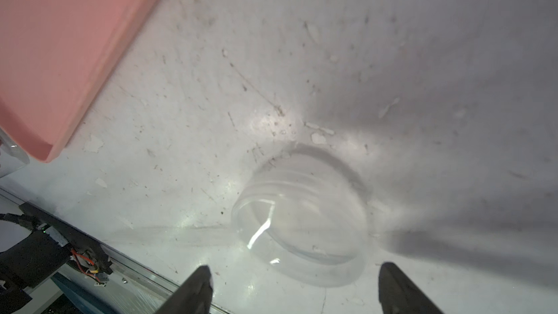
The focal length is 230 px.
Question: Is the pink tray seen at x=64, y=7 beyond where the jaws end up after a 12 cm advance along their pointing direction?
Answer: No.

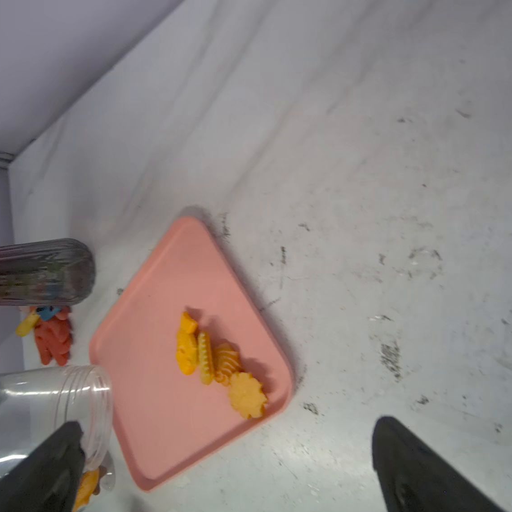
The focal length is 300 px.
Question: Is the pink tray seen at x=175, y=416 beyond where the jaws end up after a 50 cm advance along their pointing direction?
Answer: No.

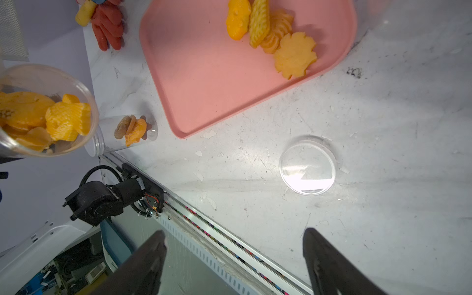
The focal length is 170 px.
Question: Is the pink tray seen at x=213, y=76 beyond where the jaws end up after a 31 cm advance along their pointing direction?
Answer: No.

